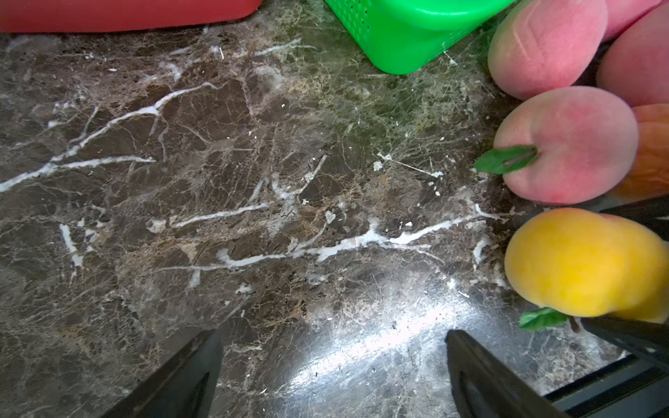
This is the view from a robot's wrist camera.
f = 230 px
Q1. Relative to the gripper in the camera image, which side does the pink fuzzy peach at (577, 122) leave unoccupied, left or right?
A1. Left.

Q2. Were the pink fuzzy peach exchanged with an item placed at the very middle of the picture, in which direction, right or left, would the item be carried?
A2. Right.

